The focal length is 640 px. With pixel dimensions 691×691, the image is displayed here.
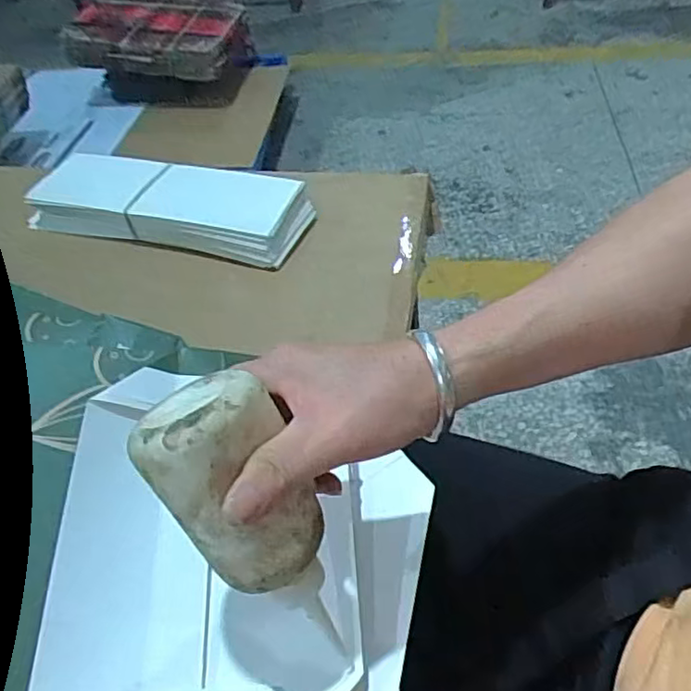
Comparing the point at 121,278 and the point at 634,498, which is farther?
the point at 121,278

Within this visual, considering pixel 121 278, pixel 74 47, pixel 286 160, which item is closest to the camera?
pixel 121 278

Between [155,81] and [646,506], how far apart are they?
5.982 ft

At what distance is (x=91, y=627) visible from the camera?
345 mm

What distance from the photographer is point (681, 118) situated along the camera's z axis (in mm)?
2266

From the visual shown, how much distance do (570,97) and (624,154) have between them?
0.399 m

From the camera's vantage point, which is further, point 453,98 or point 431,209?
point 453,98

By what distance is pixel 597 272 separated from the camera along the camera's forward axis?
0.318 m

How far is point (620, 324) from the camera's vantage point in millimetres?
315

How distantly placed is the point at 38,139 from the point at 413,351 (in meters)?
1.887

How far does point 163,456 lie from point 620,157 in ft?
7.230

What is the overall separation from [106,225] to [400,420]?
0.464 metres

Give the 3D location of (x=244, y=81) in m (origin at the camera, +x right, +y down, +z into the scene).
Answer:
(-0.312, -0.812, 1.983)

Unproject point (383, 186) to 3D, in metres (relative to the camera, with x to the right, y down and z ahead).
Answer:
(0.041, -0.173, 0.700)

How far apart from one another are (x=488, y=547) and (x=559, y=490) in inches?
3.12

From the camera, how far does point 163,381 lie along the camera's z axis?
41.4 centimetres

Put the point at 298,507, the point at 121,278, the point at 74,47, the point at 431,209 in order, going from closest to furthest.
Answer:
the point at 298,507 < the point at 121,278 < the point at 431,209 < the point at 74,47

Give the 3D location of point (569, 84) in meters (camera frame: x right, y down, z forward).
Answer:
(0.855, -0.996, 2.459)

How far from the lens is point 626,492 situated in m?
0.434

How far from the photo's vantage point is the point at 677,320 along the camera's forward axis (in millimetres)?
318

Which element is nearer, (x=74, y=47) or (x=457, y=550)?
(x=457, y=550)

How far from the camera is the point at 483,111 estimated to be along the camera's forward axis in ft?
7.475

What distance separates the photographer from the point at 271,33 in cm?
249.7
